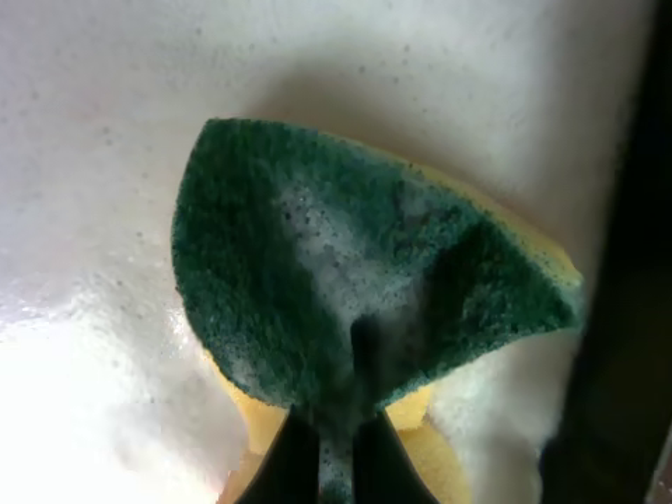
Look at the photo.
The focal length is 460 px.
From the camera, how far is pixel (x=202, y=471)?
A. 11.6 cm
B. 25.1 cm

A. 11.6 cm

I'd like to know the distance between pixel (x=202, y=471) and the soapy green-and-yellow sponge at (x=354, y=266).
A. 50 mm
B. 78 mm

B. 78 mm

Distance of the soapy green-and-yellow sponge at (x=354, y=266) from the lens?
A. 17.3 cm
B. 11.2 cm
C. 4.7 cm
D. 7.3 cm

D. 7.3 cm

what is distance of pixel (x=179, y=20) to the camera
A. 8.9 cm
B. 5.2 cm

A. 8.9 cm

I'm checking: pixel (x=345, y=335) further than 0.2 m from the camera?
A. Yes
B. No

B. No

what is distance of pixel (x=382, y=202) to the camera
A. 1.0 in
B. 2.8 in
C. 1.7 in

B. 2.8 in

